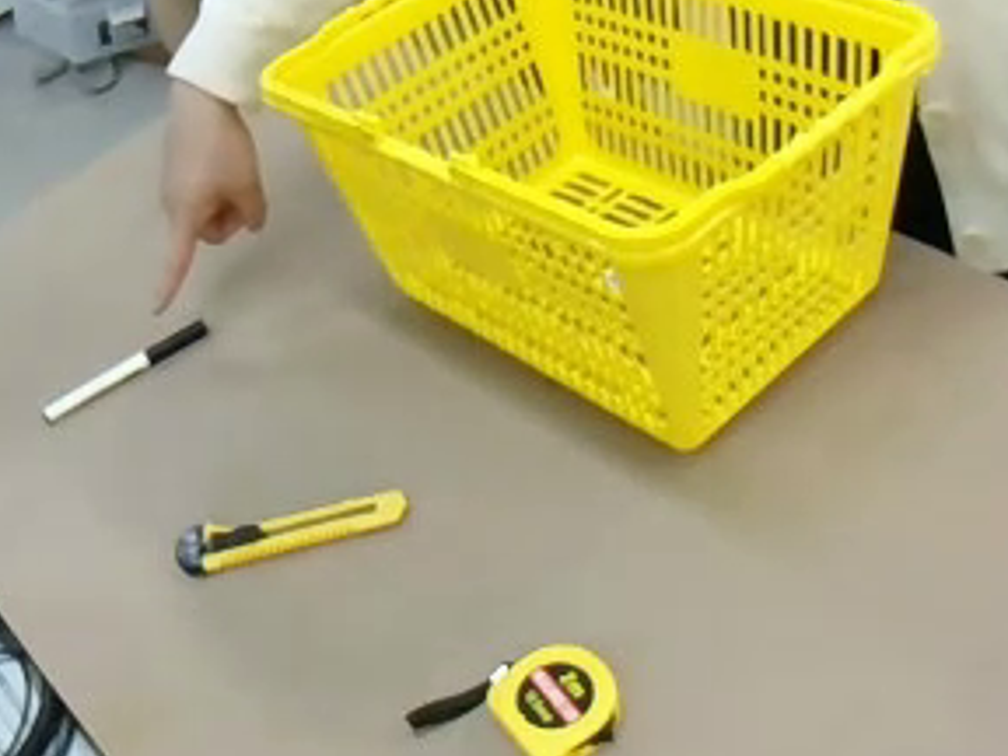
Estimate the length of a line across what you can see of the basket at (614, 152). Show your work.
Physical size ≈ 39.1 cm
Opposite edges: (284, 57), (882, 256)
Size in the image = sqrt((882 - 284)^2 + (256 - 57)^2) = 630 px
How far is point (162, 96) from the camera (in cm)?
317.5
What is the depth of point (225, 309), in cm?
92.7
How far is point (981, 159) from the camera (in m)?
0.791
